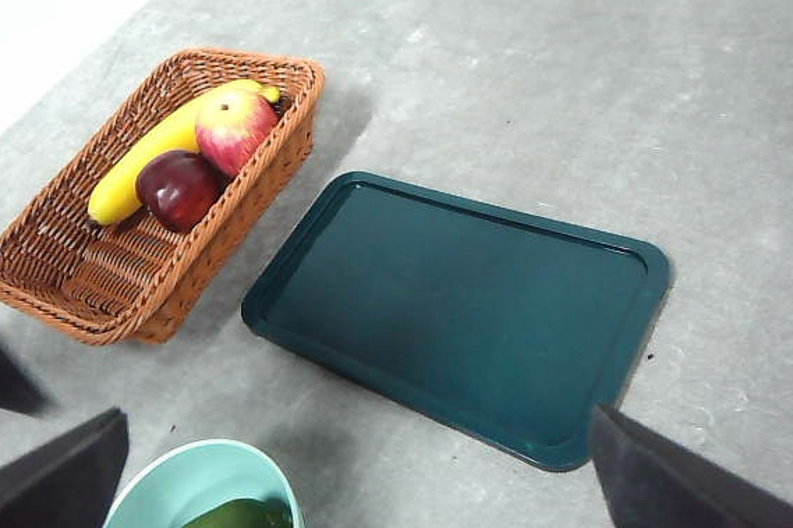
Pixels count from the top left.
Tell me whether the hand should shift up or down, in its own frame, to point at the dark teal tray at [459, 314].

Down

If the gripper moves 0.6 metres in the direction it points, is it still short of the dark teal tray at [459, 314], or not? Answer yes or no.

No

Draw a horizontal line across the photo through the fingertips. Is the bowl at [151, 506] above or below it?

Below

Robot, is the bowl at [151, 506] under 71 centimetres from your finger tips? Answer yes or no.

Yes

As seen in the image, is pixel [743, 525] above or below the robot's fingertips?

Below

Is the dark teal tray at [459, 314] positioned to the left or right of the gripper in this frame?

Right

